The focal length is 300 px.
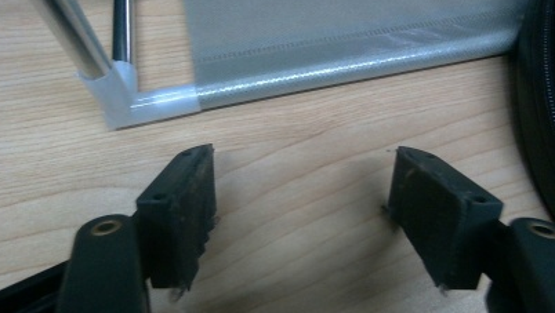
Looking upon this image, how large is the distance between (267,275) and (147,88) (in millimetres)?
103

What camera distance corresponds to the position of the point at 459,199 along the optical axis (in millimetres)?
69

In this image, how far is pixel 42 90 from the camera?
0.144 meters

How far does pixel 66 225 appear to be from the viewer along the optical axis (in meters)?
0.116

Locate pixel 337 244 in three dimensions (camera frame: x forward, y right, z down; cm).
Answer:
(12.2, 2.4, 3.6)

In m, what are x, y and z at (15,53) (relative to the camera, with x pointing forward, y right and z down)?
(0.153, -0.135, -0.053)

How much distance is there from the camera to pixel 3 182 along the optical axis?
0.404ft

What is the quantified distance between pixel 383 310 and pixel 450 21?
0.156m

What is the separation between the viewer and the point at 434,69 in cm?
16.1

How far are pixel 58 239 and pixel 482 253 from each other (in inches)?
5.53

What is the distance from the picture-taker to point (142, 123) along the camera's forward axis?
139 millimetres

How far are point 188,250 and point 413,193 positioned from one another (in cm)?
6.6

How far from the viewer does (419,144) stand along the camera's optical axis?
14.3 cm

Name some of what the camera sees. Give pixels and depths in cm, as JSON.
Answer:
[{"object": "rack", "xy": [124, 97], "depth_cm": 12.7}]

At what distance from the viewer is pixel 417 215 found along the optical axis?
0.284 ft

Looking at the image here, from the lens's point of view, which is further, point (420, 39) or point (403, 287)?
point (420, 39)
